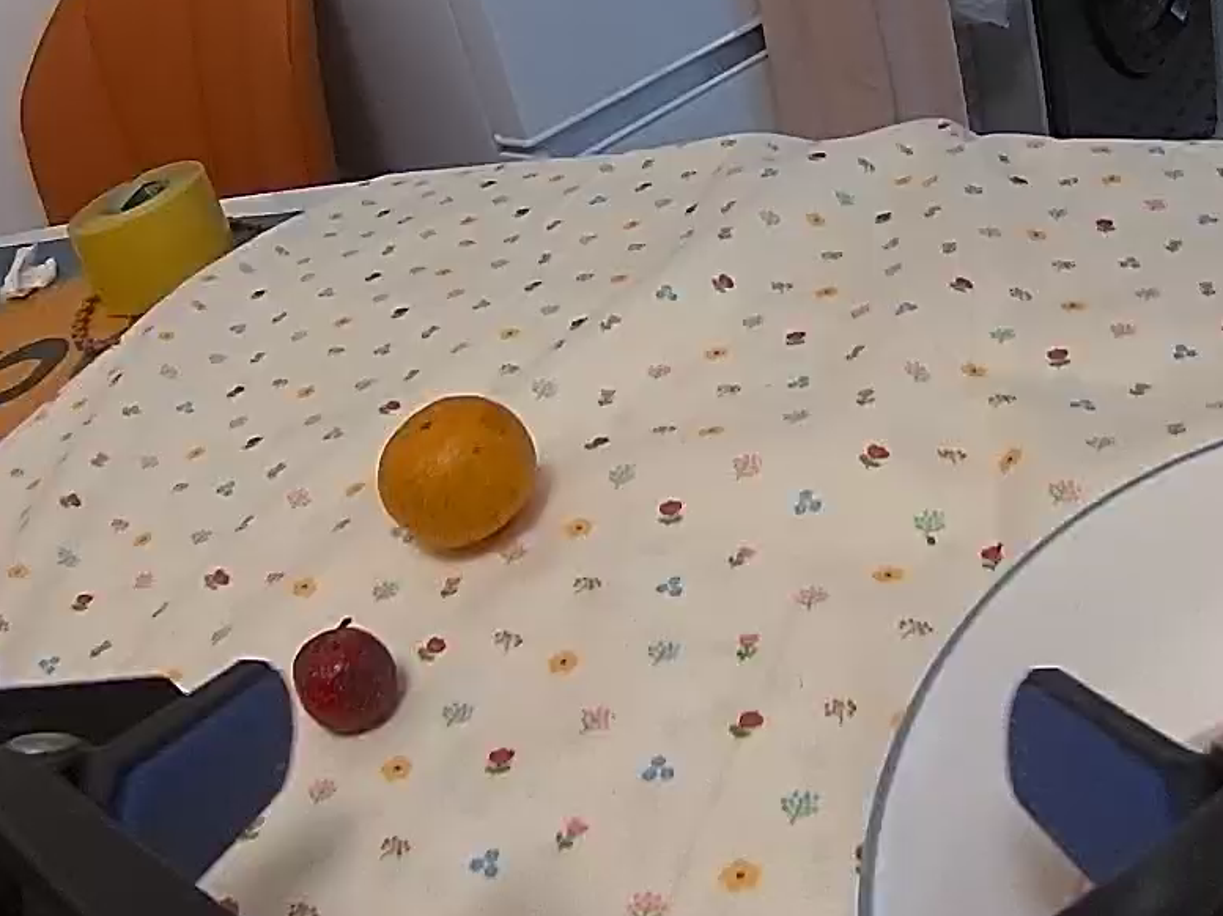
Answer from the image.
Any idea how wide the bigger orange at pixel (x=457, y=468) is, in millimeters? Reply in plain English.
Edge to edge, the bigger orange at pixel (x=457, y=468) spans 43 millimeters.
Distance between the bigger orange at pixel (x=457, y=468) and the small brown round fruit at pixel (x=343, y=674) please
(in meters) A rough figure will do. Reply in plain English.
The segment joining the bigger orange at pixel (x=457, y=468) and the small brown round fruit at pixel (x=343, y=674) has a length of 0.07 meters.
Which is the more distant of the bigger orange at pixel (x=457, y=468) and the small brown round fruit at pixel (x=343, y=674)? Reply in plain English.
Of the pair the bigger orange at pixel (x=457, y=468) and the small brown round fruit at pixel (x=343, y=674), the one farther out is the bigger orange.
